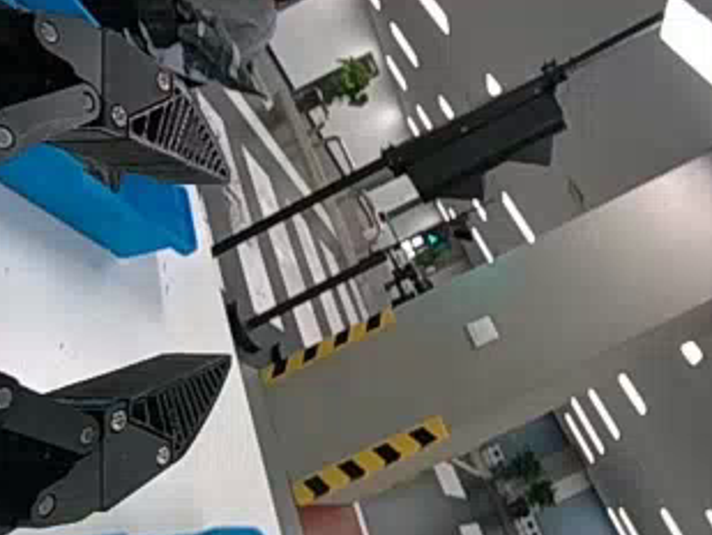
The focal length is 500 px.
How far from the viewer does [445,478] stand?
676.0cm

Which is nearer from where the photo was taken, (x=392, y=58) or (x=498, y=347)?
(x=498, y=347)

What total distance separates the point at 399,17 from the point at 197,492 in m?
7.96

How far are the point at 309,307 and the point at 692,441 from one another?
13.011 ft

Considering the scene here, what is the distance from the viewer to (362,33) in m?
8.22

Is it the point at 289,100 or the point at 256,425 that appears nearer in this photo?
the point at 256,425

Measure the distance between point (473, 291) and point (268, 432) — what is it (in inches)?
48.73

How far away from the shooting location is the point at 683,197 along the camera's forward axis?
7.804 feet

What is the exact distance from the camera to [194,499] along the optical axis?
486mm

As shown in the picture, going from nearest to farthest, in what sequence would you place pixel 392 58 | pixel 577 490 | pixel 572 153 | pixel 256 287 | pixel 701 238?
pixel 701 238
pixel 256 287
pixel 572 153
pixel 392 58
pixel 577 490

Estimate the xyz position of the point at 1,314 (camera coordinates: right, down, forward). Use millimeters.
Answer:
(-260, 35, 386)

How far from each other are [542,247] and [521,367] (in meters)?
0.64

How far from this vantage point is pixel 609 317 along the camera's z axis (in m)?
2.25

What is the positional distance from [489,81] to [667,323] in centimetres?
409.5

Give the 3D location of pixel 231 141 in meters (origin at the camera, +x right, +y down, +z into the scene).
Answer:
(-1.107, -1.129, 4.576)

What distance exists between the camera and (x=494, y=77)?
533.1 cm

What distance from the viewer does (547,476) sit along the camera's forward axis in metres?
11.18

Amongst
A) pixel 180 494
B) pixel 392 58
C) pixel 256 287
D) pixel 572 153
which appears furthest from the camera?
pixel 392 58

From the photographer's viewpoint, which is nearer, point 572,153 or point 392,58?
point 572,153

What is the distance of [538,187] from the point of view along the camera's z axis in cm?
562.5

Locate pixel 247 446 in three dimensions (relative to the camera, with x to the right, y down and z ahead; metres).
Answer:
(-0.132, 0.221, 0.629)

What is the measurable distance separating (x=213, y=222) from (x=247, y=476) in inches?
108.76

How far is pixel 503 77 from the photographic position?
200.09 inches
